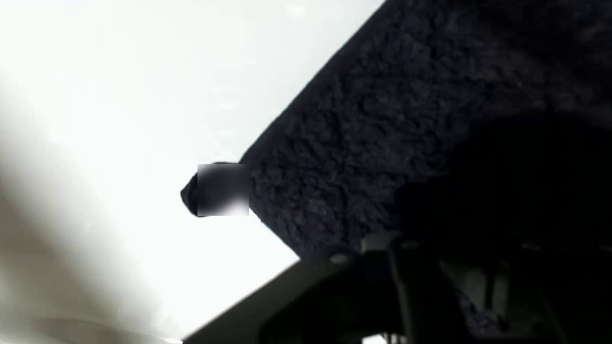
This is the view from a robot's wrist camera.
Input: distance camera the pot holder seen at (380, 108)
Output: Depth: 16.4 centimeters.
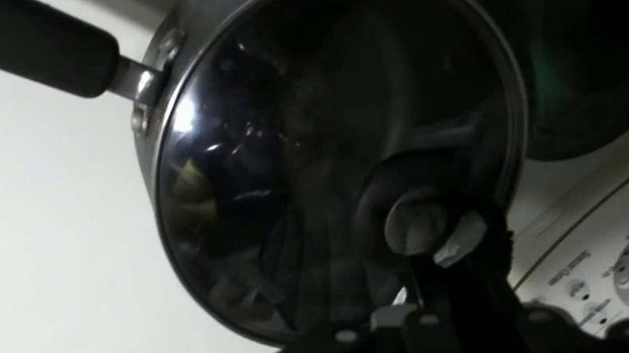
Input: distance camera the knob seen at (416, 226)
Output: Depth: 17.0 centimeters.
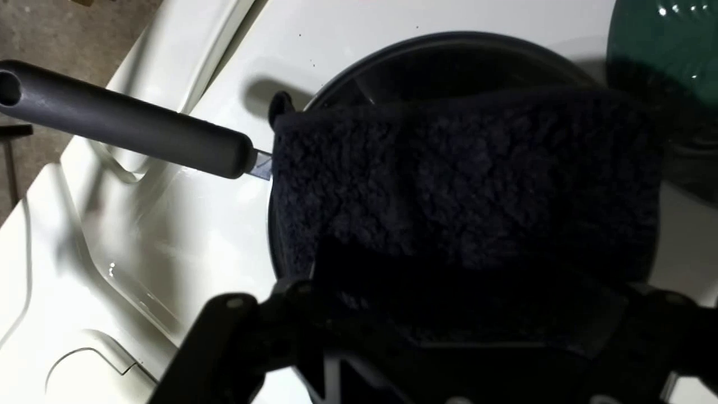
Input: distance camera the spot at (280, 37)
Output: Depth: 32.9 centimeters.
